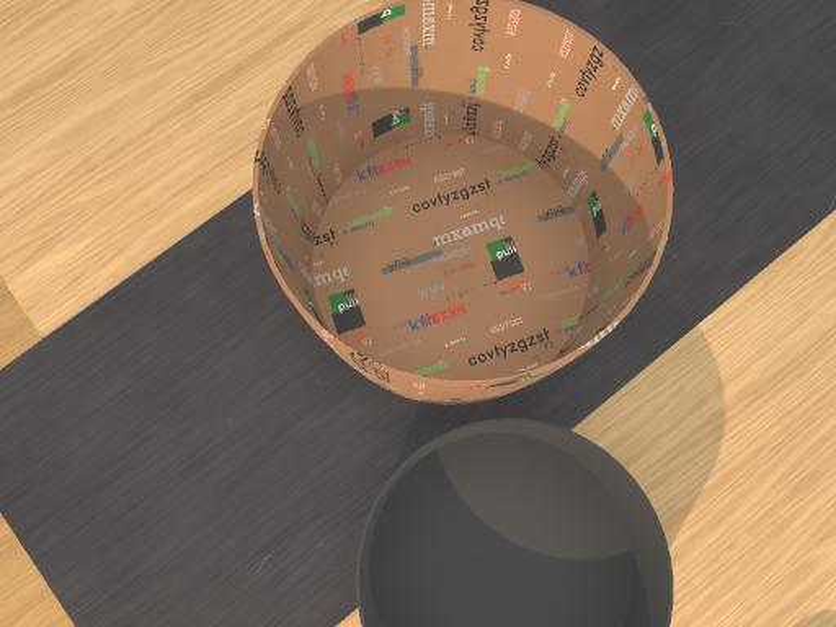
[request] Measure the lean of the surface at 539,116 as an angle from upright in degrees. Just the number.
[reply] 4
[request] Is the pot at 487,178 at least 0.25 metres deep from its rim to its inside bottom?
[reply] no
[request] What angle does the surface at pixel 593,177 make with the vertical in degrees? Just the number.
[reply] 4
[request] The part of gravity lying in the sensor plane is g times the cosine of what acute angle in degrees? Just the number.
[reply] 77
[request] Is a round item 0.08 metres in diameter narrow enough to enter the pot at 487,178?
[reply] yes
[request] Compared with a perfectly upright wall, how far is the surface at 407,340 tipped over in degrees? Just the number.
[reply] 90
